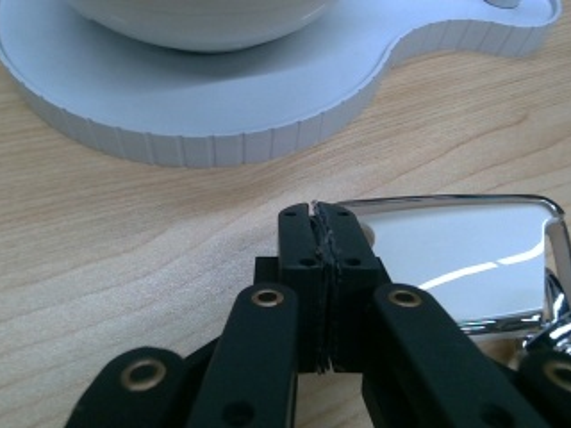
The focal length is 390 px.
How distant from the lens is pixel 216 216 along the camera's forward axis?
0.126m

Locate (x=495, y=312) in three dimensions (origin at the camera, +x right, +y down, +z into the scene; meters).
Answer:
(0.049, 0.023, 0.092)

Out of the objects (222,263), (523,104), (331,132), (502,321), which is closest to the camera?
(502,321)

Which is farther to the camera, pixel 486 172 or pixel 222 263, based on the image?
pixel 486 172

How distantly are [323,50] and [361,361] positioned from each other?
123 millimetres

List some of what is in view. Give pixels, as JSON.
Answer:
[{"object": "shiny metal scoop", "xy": [466, 259]}]

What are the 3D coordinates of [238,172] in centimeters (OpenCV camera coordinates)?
(-1.7, -1.5, 13.7)

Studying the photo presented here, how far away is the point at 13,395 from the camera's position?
93mm

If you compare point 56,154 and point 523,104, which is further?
point 523,104

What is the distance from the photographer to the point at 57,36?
14.4cm

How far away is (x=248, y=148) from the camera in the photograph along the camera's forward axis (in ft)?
0.437

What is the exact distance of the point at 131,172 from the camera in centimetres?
13.2

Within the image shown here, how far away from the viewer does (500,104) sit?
17.1 cm

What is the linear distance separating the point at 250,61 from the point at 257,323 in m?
0.114

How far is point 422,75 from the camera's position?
0.175 metres

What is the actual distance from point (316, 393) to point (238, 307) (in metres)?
0.041

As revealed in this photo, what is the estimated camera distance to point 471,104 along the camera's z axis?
0.169 m

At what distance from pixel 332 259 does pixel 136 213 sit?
72 millimetres
